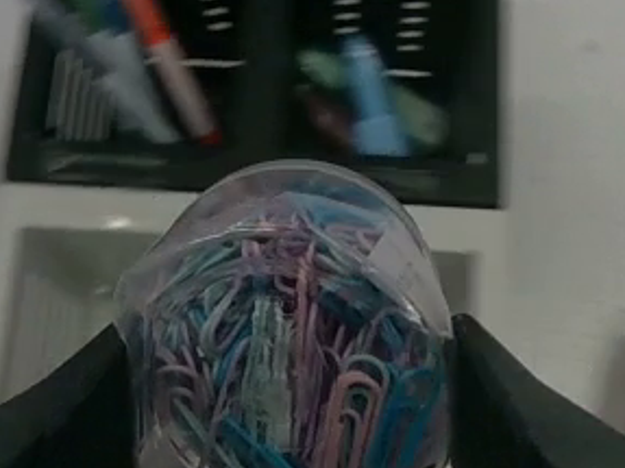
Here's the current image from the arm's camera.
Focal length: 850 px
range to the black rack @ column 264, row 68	12.8 in
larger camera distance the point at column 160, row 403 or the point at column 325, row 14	the point at column 325, row 14
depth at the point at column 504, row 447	4.0 in
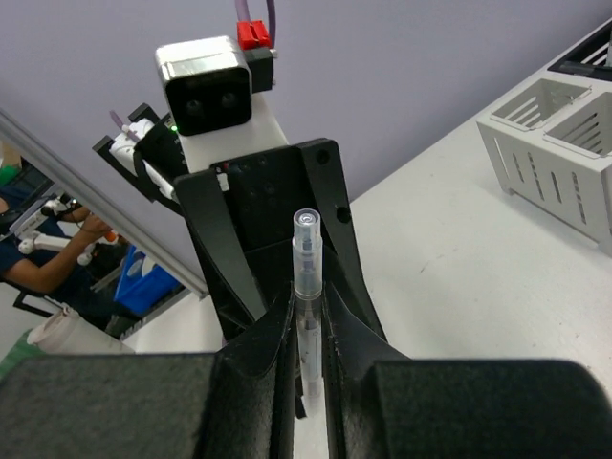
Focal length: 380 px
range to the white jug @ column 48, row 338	27.9 in
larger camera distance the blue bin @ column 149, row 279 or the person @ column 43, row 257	the person
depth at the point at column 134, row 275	43.3 in
